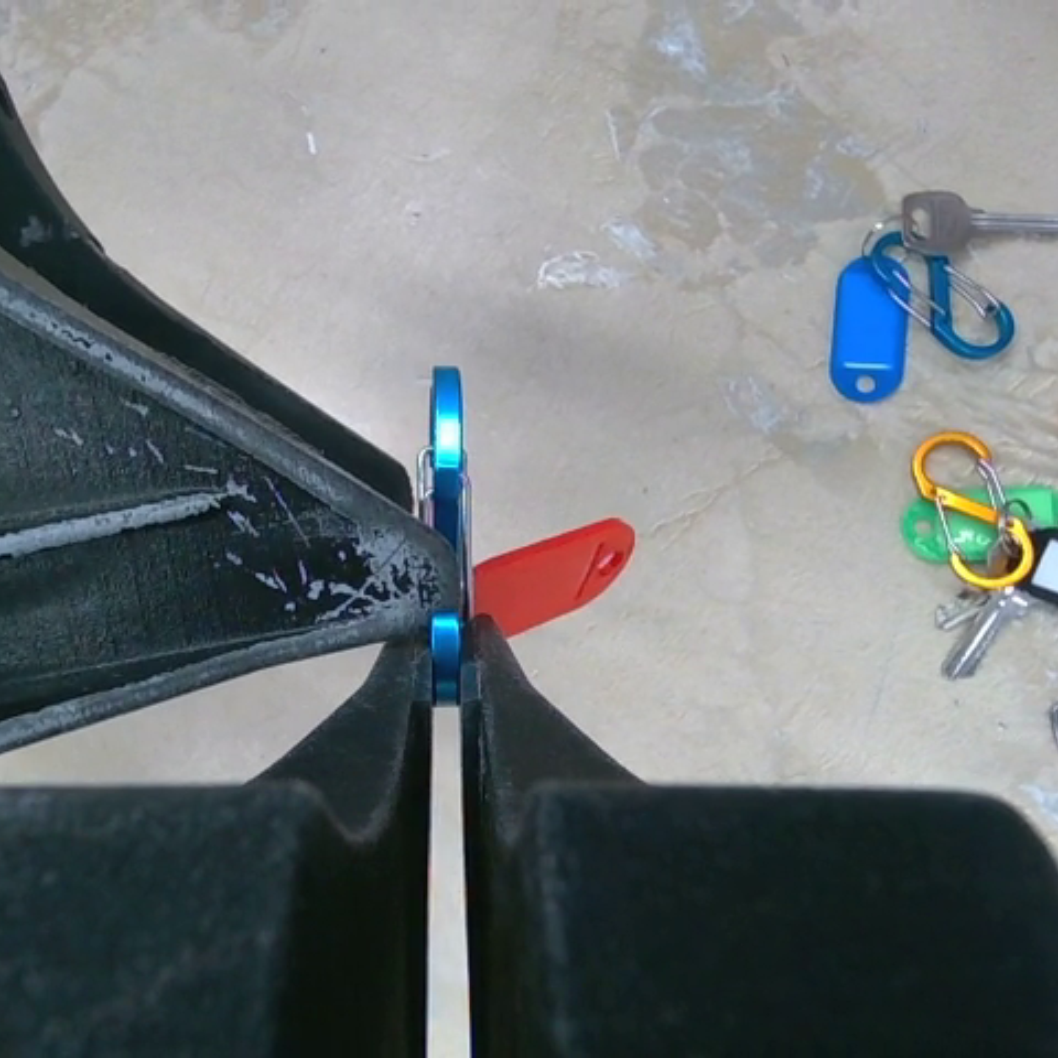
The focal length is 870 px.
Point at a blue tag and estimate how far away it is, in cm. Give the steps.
Position in the image: (869, 320)
Opposite edges: (863, 402), (876, 271)
Size in the image = √((876 - 863)² + (402 - 271)²) = 132 px
Real size ≈ 4.3 cm
Depth = focal length · real size / size in the image = 870 · 4.3 / 132 = 28.3 cm
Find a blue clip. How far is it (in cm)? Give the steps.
Position in the image: (948, 281)
Opposite edges: (919, 320), (958, 272)
Size in the image = √((958 - 919)² + (320 - 272)²) = 62 px
Real size ≈ 2.0 cm
Depth = focal length · real size / size in the image = 870 · 2.0 / 62 = 28.1 cm
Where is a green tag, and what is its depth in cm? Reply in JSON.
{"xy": [1041, 505], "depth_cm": 26.0}
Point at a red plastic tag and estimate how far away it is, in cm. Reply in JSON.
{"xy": [541, 583], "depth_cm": 15.9}
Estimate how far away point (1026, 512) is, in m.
0.26
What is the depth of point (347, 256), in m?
0.32
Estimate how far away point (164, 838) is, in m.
0.03
